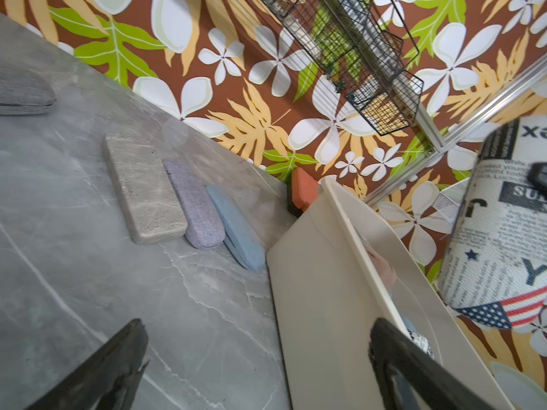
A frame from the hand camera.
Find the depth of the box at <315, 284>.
31.1cm
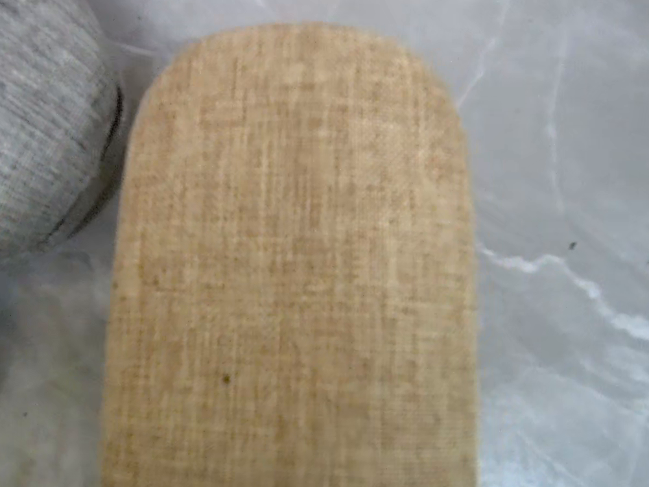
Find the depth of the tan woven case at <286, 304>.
6.1cm
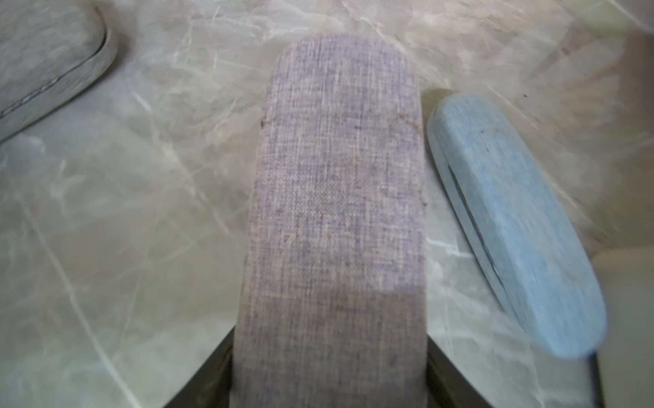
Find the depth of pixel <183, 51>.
18.5cm
